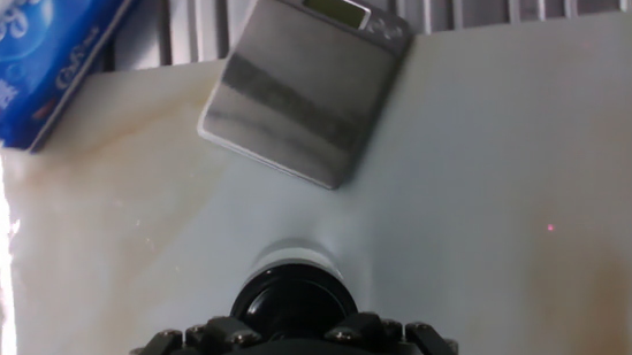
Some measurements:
Does the black lid at (290, 298) or the spot at pixel (100, 345) sit farther from the camera?
the spot at pixel (100, 345)

Which lies at a shorter distance from the camera: the spot at pixel (223, 336) or the spot at pixel (291, 163)?
the spot at pixel (223, 336)

depth from camera for the spot at pixel (90, 21)
(Unit: inches)
about 12.6 inches

Tell me the distance between the spot at pixel (100, 345) and the black lid at (290, 298). (Unit: inches)
about 7.6 inches

